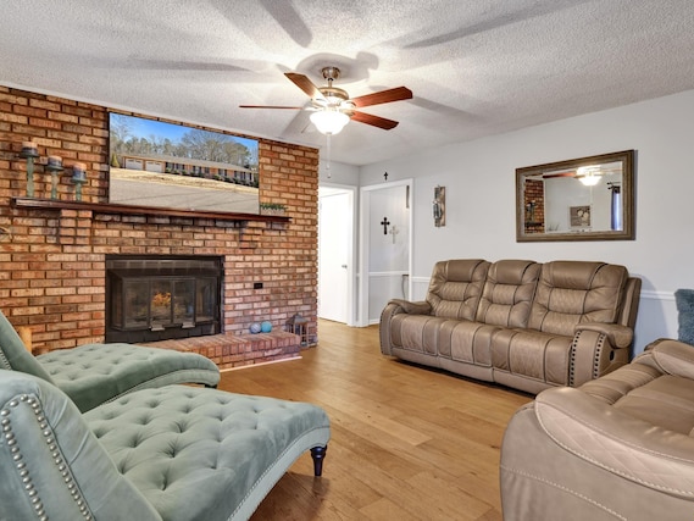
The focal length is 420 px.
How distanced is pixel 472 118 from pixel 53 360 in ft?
12.6

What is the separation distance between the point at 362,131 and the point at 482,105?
4.22ft

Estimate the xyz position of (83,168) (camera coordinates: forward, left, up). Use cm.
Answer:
(355, 220, 76)

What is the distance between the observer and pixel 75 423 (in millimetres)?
799

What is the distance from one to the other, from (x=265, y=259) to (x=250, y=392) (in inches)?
69.5

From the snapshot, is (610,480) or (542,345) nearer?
(610,480)

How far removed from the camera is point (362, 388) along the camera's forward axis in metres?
3.39

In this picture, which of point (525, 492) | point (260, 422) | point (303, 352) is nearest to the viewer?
point (525, 492)

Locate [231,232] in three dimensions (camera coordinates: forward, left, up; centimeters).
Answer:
(449, 123, 30)

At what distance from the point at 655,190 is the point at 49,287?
5083 mm

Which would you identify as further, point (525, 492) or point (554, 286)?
point (554, 286)

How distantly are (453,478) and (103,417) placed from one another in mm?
1583

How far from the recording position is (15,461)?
0.72 metres

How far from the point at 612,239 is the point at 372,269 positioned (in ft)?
10.6

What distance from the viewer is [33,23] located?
243 cm

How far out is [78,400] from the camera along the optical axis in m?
2.08

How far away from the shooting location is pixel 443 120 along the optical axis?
4096 millimetres

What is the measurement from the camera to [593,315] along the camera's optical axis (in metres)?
3.36

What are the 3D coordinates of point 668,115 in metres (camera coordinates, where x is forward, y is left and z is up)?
(3.42, -2.63, 1.18)

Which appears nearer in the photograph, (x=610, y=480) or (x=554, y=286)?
(x=610, y=480)

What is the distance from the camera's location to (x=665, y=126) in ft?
11.3

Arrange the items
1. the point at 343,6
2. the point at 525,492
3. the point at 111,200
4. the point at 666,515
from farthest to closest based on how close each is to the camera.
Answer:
the point at 111,200 > the point at 343,6 > the point at 525,492 > the point at 666,515

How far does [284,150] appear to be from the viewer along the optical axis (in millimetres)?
4867
